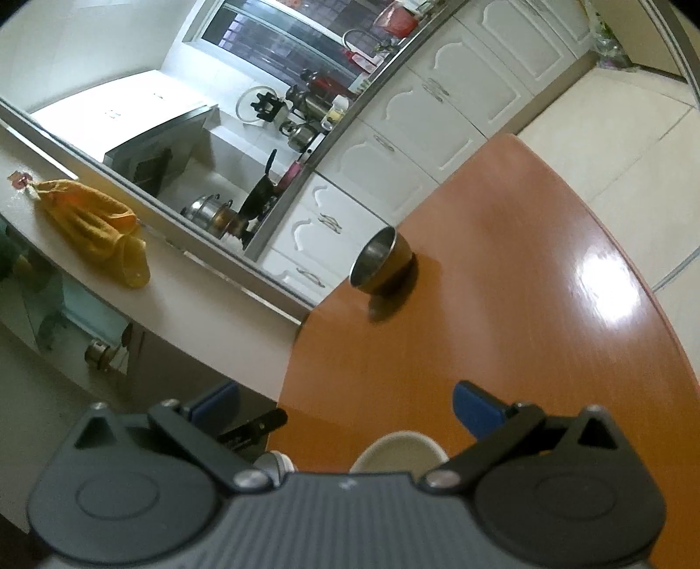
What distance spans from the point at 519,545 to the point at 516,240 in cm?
27.0

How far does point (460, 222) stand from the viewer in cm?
35.8

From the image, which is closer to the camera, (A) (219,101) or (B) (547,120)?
(B) (547,120)

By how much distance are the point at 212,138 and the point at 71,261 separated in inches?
64.73

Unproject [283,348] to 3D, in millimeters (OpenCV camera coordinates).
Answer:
(-126, 76, 621)

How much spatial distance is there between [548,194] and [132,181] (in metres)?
1.504

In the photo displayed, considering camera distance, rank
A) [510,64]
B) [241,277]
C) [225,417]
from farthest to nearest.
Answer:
[510,64], [241,277], [225,417]

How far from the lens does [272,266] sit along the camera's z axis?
105.8cm

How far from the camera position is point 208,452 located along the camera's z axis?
0.065 metres

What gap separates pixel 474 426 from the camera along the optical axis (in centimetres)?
11.3

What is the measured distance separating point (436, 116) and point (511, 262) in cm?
142.2

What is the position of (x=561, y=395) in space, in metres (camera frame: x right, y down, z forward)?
(0.122, 0.049, 0.156)

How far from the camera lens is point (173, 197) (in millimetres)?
1535

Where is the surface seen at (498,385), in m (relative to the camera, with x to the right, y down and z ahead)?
(0.101, 0.052, 0.202)

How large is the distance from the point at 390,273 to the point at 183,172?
1.819m

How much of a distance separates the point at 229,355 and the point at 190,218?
2.960ft

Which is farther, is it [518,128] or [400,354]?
[518,128]

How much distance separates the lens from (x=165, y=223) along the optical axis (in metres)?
0.544

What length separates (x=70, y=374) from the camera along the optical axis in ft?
2.511

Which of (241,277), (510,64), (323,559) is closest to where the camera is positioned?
(323,559)

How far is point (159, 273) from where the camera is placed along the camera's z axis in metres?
0.525

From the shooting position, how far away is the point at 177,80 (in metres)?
1.555

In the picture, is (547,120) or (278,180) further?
(278,180)
